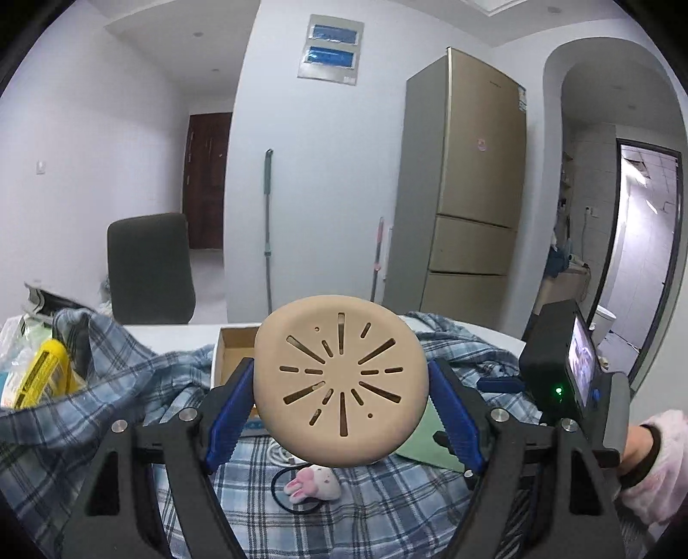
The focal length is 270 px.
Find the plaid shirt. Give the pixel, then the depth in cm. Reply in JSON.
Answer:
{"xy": [387, 507], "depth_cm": 19.1}

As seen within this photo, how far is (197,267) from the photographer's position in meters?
3.116

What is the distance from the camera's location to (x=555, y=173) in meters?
1.127

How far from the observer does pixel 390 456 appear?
0.254 metres

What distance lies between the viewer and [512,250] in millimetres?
1185

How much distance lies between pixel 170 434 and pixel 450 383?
0.334 ft

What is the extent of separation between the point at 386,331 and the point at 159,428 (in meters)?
0.101

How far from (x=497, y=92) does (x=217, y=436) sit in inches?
58.25

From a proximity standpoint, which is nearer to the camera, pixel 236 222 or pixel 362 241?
pixel 236 222

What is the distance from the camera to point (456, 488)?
0.205m

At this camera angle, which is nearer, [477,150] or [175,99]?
[477,150]

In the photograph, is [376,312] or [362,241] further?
[362,241]

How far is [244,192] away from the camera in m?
1.267

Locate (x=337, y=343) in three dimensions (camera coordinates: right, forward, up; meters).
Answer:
(-0.003, 0.114, -0.023)

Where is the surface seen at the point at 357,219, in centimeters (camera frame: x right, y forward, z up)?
(7.9, 146.5, 40.4)

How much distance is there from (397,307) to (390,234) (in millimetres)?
439

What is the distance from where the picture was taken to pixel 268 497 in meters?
0.189

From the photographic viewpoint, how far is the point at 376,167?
4.512 ft
